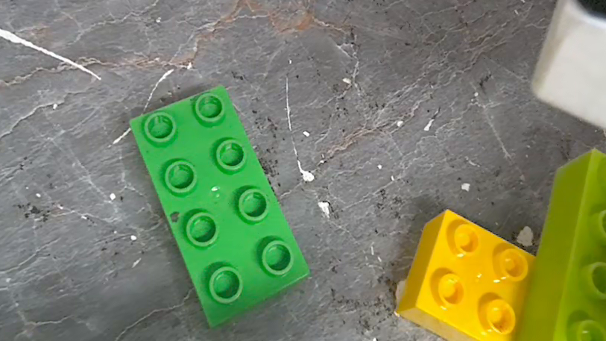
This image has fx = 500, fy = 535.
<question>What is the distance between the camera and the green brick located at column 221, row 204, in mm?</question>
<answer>150 mm.</answer>
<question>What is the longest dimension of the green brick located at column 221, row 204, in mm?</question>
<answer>63 mm.</answer>
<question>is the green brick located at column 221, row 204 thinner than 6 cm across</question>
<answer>Yes.</answer>
